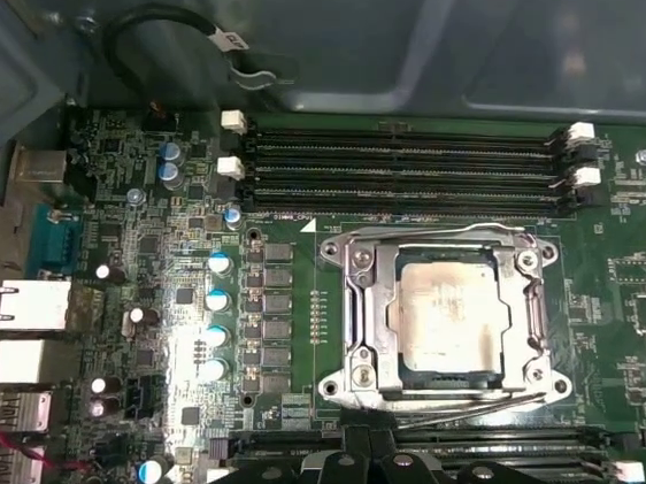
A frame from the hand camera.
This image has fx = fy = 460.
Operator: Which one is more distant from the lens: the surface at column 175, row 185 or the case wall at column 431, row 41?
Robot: The surface at column 175, row 185.
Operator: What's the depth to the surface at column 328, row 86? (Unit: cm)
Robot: 19.7 cm.
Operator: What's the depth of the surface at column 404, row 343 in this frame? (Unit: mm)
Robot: 178 mm.
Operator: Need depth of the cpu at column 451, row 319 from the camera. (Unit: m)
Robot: 0.180 m.
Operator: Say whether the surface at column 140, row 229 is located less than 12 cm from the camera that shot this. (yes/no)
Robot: No.
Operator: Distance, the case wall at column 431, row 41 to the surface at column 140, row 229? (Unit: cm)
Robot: 13.7 cm.
